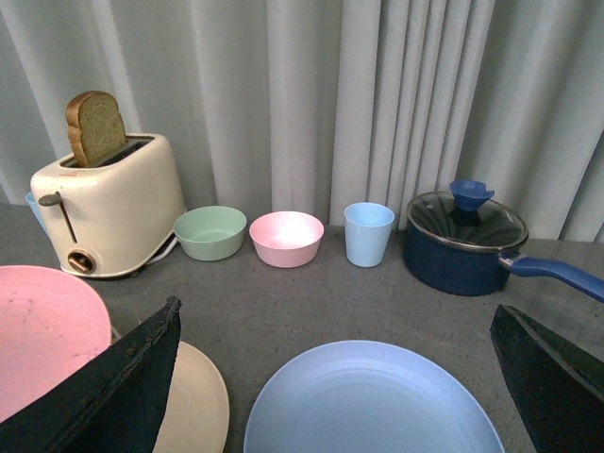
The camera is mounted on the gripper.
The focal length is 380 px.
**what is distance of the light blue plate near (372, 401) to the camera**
That's 15.1 inches.

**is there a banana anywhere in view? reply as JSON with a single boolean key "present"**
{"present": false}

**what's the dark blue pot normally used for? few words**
cooking food

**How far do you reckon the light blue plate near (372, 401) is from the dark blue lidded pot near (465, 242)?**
I'd say 9.5 inches.

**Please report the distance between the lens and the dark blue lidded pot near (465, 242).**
Estimated at 19.4 inches.

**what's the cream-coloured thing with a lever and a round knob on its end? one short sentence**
It's a toaster.

